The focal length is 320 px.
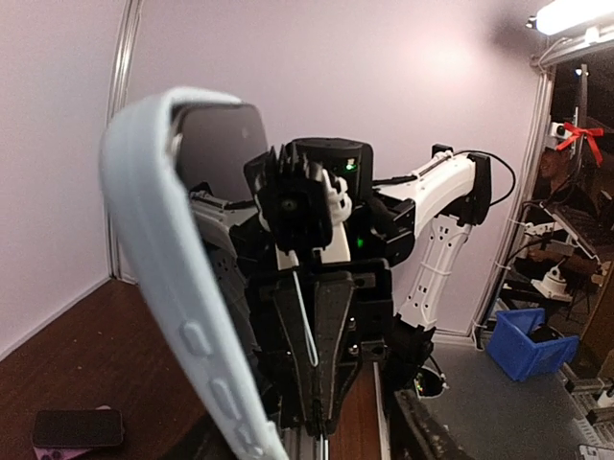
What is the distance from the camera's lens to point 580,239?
20.24 inches

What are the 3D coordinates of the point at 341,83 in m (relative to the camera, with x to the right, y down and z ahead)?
(0.056, -0.337, 0.640)

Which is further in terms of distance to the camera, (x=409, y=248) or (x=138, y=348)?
(x=138, y=348)

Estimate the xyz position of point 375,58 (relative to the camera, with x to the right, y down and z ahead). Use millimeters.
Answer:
(130, -392, 616)

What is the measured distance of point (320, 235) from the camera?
0.537 feet

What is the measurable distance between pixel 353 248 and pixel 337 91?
483 mm

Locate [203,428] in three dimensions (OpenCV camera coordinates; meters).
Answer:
(-0.028, 0.047, 0.068)

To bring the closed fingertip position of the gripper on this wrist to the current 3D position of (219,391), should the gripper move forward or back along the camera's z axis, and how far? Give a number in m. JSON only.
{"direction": "back", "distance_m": 0.043}

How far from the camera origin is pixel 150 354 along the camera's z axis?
54.3 centimetres

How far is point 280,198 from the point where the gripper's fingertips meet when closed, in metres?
0.090

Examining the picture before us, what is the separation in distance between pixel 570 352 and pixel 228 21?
1.161 metres

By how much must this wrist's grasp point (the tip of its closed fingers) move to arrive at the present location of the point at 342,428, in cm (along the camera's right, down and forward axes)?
(4.4, 25.5, 37.2)

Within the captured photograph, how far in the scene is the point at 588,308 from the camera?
6.540 feet

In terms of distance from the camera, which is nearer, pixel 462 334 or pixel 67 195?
pixel 67 195

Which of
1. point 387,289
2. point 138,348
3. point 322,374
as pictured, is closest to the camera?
point 322,374

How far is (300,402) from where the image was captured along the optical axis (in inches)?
5.34

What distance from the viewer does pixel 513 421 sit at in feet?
1.590

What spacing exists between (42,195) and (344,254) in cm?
67.9

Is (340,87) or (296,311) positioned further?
(340,87)

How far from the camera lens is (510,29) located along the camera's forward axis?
1.807 ft

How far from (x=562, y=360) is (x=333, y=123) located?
818 mm

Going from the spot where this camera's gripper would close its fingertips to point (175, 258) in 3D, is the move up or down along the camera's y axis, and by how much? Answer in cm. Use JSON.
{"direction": "up", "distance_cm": 5.0}

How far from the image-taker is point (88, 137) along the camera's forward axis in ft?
2.046

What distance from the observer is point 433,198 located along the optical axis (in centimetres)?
36.9

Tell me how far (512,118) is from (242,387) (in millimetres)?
796

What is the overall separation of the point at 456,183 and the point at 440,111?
0.319m

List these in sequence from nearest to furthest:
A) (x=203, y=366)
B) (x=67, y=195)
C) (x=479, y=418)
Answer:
(x=203, y=366) < (x=479, y=418) < (x=67, y=195)
